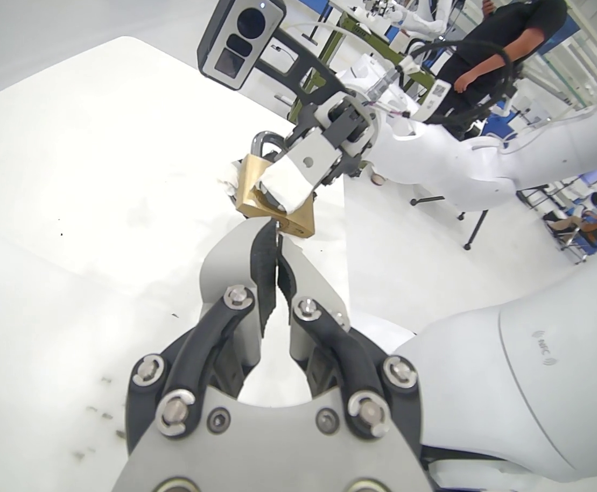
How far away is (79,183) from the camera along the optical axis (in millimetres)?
289

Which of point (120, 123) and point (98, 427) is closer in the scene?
point (98, 427)

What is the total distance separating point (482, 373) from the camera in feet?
1.04

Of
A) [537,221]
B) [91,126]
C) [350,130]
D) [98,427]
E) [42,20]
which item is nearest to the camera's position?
[350,130]

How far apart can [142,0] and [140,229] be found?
3074 mm

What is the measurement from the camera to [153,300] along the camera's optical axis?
0.27m

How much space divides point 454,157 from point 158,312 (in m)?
0.44

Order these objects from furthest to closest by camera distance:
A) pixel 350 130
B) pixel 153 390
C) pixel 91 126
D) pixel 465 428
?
pixel 91 126, pixel 465 428, pixel 350 130, pixel 153 390

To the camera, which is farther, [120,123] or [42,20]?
[42,20]

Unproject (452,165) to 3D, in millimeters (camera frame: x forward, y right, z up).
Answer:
(386, 228, 118)

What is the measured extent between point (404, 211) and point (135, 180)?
2.23 m

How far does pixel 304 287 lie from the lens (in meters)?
0.10

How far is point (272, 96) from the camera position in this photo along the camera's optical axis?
2158 mm

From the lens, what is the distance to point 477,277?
2288 millimetres

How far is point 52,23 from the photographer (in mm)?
1298

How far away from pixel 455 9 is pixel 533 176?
248.5 cm

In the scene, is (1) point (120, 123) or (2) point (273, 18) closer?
(2) point (273, 18)

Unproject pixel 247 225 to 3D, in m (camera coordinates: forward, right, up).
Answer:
(0.111, -0.022, 0.009)

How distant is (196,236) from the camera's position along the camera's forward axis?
339 mm

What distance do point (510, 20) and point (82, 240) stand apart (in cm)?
228.8

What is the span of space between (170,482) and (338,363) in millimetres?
47

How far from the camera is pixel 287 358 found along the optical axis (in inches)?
12.37

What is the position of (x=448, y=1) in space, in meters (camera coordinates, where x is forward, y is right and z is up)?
(1.706, 1.066, 1.715)
